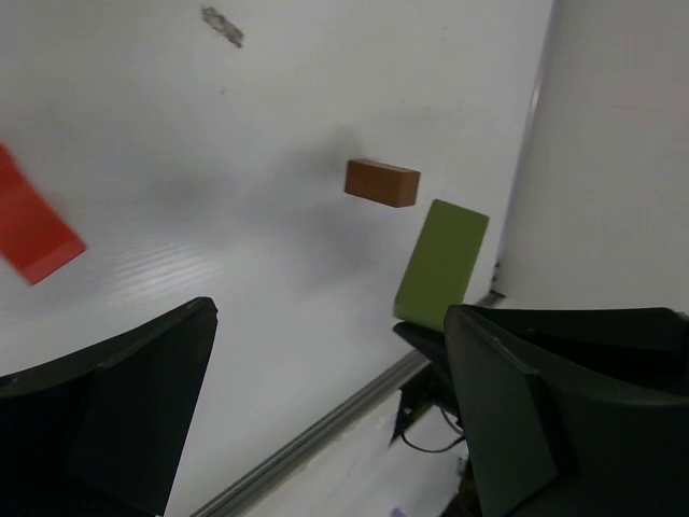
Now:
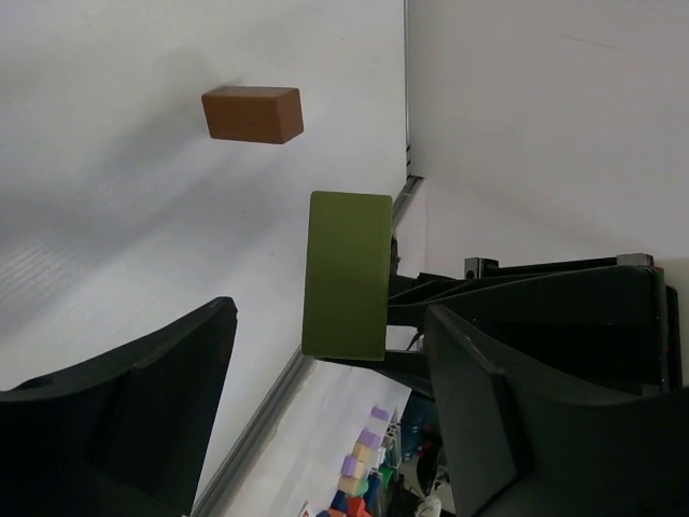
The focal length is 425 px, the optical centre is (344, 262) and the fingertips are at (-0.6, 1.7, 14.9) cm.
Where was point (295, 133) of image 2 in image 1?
[408, 203]
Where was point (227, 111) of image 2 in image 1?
[363, 174]
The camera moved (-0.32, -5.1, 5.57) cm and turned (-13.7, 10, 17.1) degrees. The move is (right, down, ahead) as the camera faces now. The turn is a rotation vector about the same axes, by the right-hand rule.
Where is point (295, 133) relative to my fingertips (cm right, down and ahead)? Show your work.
Same point in image 1: (408, 203)
Lens distortion: small
Without the rotation = (408, 203) rotated by (13.7, -10, -17.1) degrees = (299, 90)
Shift in y = 90 − 133 = -43 px
Pixels from centre = 90 − 262 = -172 px
Depth = (focal length × move down − pixels from centre × move ahead) / shift = (425 × (-5.1) − (-172) × 5.57) / (-43) = (-2167.5 − (-958.04)) / (-43) = -1209.46 / (-43) = 28.1 cm
Right of the camera = (x − centre x) × depth / focal length = (295 − 344) × 28.1 / 425 = -3.2 cm
Down from the camera = (y − centre y) × depth / focal length = (133 − 262) × 28.1 / 425 = -8.5 cm
From the fingertips = (right, down, depth) − fingertips = (-3.2, -8.5, 28.1) − (-0.6, 1.7, 14.9) = (-2.6, -10.2, 13.2) cm
Would closing now pinch that exact spot? no
